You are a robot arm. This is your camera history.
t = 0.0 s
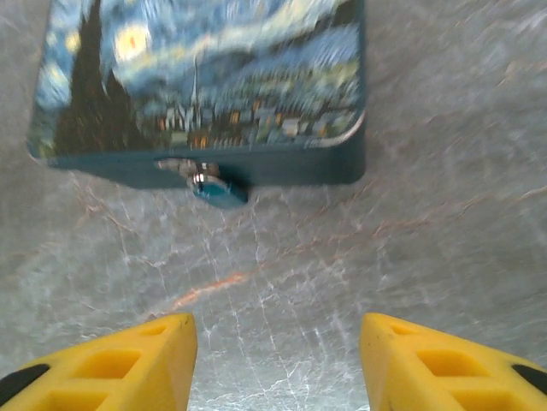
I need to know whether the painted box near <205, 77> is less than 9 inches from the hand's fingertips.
yes
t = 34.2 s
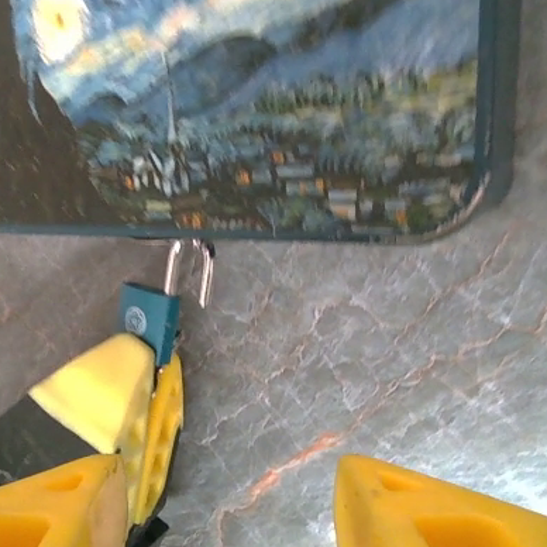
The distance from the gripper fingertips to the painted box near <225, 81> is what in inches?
3.5
